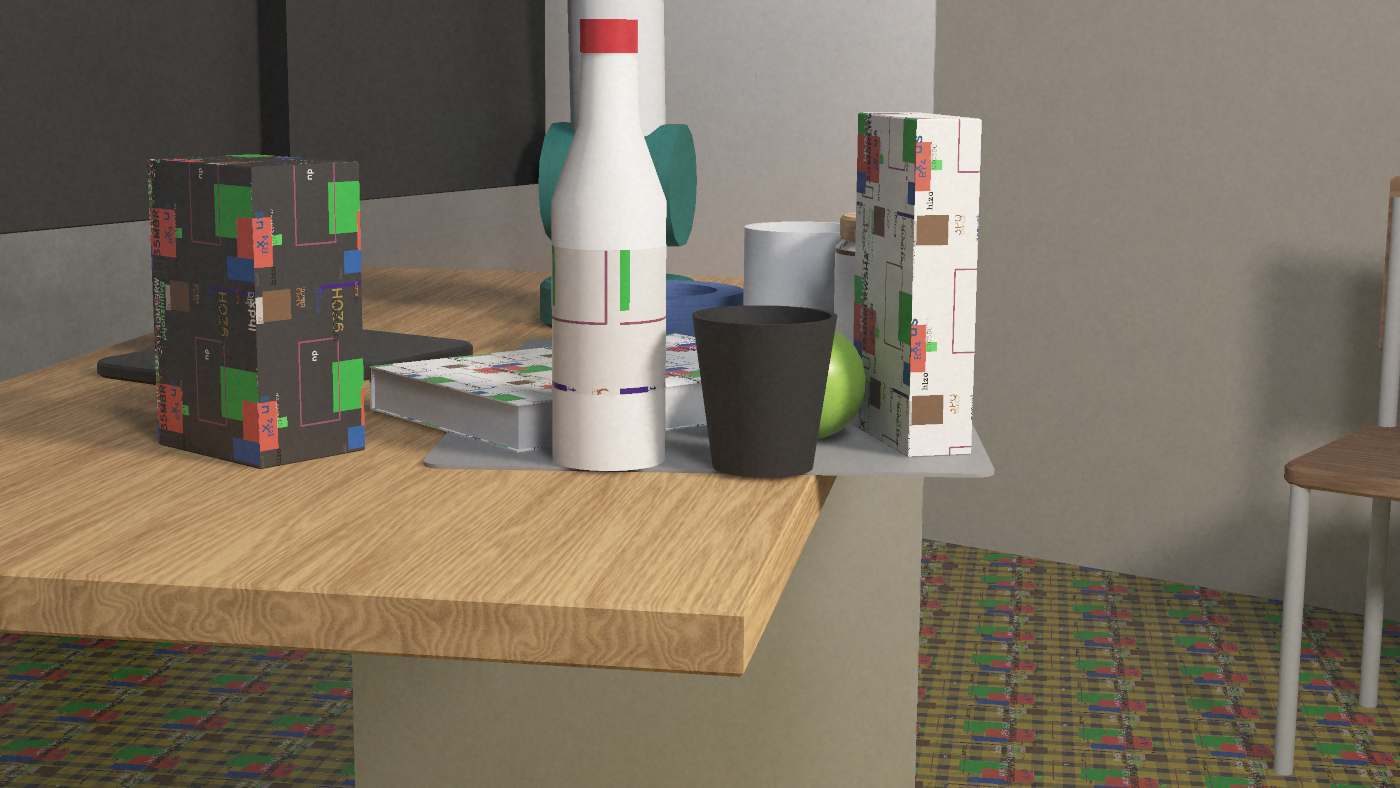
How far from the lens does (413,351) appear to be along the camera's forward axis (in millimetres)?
1384

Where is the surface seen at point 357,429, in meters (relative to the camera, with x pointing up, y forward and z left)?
(-0.019, 1.095, 0.187)

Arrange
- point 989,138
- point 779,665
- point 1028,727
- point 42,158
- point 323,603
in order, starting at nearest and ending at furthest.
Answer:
point 323,603
point 42,158
point 779,665
point 1028,727
point 989,138

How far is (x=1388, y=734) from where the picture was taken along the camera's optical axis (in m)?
3.107

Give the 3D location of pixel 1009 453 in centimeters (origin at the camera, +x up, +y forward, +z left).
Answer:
(-12.3, 415.5, -64.1)

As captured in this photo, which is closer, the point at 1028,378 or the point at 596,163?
the point at 596,163

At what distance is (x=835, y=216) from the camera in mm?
1893

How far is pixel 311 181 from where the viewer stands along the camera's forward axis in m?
1.052

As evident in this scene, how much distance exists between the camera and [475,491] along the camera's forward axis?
1.004m

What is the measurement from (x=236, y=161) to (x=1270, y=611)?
3059 millimetres

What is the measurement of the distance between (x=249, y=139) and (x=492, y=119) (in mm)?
260

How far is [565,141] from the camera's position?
1.550 m

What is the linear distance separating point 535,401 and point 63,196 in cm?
33.2

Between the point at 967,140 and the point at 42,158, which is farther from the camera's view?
the point at 42,158

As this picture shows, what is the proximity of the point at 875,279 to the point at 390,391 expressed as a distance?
297 mm

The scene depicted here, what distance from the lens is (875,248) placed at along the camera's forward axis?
3.678 feet

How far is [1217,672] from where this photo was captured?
340.7 centimetres
